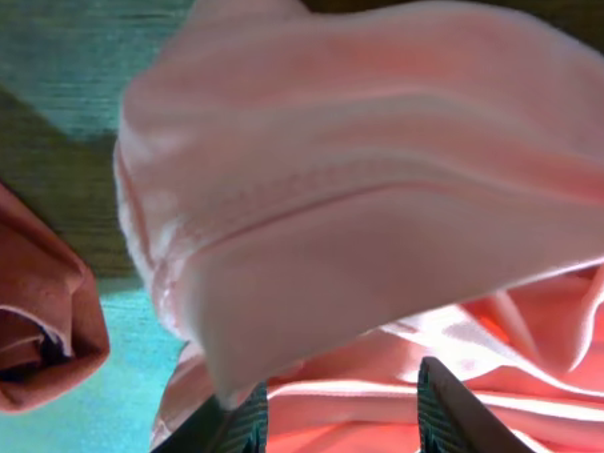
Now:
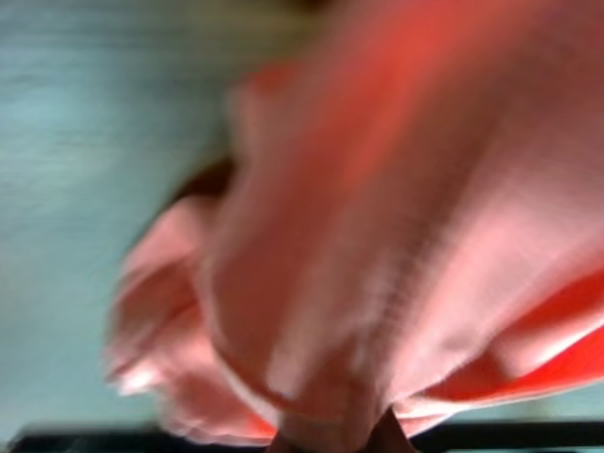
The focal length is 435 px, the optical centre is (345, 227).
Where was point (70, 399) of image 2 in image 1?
out of view
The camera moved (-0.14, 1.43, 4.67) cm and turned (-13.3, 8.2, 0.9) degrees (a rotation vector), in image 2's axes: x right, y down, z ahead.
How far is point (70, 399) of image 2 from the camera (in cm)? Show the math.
In image 1: out of view, so can't triangulate
Depth by eye ≈ 27.0 cm
